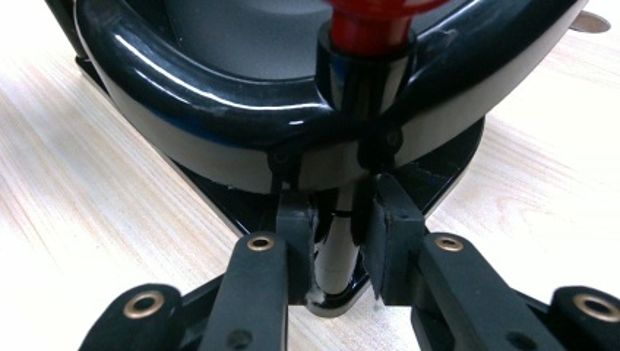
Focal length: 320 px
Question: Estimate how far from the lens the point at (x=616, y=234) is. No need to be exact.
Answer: The camera is separated from the point at (x=616, y=234) by 160 millimeters.

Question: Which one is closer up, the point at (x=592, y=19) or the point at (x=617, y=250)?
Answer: Of the two, the point at (x=592, y=19) and the point at (x=617, y=250), the one nearest the camera is the point at (x=617, y=250).

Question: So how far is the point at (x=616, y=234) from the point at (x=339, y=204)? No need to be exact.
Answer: A string stretched from the point at (x=616, y=234) to the point at (x=339, y=204) would measure 171 millimeters.

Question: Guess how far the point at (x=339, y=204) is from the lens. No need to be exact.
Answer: Along the camera's viewing axis, the point at (x=339, y=204) is 77 millimeters out.

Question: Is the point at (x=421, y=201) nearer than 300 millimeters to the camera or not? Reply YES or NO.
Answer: YES

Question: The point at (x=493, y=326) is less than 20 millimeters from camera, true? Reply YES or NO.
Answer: NO

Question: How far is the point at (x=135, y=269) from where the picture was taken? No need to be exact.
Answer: The z-distance from the camera to the point at (x=135, y=269) is 149 millimeters.

